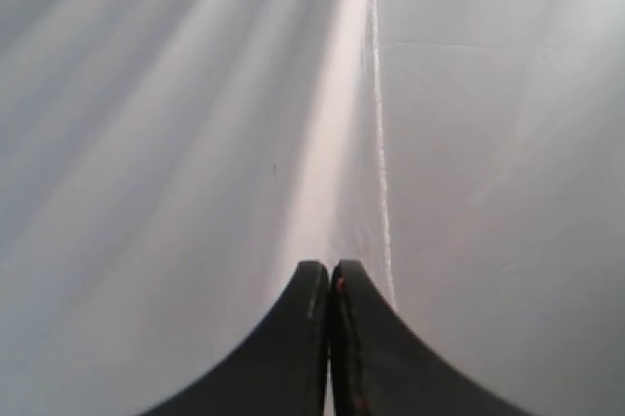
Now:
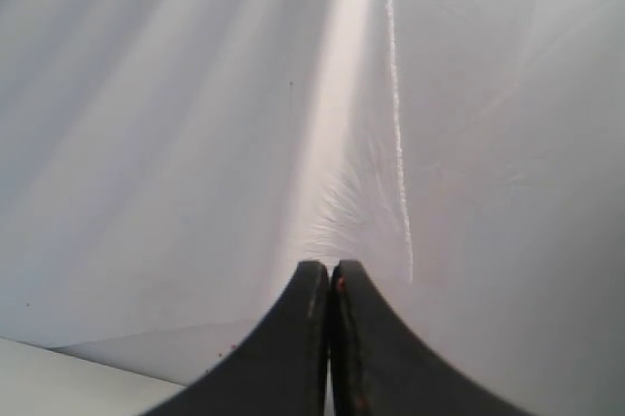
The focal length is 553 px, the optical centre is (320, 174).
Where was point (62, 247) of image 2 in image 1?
[21, 335]
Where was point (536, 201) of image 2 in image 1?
[531, 295]
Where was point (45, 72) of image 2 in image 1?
[18, 148]
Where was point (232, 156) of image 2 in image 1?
[210, 240]
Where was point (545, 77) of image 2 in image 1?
[536, 165]
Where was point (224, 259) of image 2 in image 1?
[197, 351]
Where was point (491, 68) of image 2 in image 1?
[481, 155]
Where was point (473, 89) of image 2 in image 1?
[463, 176]
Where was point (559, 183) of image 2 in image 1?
[554, 277]
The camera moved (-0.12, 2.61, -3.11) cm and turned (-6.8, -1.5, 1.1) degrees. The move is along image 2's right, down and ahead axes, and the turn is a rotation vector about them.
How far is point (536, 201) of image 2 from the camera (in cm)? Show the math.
Match in image 1: (531, 295)
Lens distortion: small
With the camera's turn undone = (531, 295) rotated by (6.8, 1.5, -1.1) degrees = (545, 224)
Shift in y = 224 - 201 = 23 px
Pixels from centre = 224 - 174 = 50 px
Depth = (focal length * move down - pixels from centre * move ahead) / shift = (553 * 2.61 - 50 * (-3.11)) / 23 = (1443.33 - (-155.5)) / 23 = 1598.83 / 23 = 69.5 cm
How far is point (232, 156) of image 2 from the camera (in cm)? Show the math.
Match in image 1: (210, 240)
Lens distortion: small
With the camera's turn undone = (210, 240) rotated by (6.8, 1.5, -1.1) degrees = (226, 176)
Shift in y = 176 - 156 = 20 px
Pixels from centre = 176 - 174 = 2 px
Depth = (focal length * move down - pixels from centre * move ahead) / shift = (553 * 2.61 - 2 * (-3.11)) / 20 = (1443.33 - (-6.22)) / 20 = 1449.55 / 20 = 72.5 cm
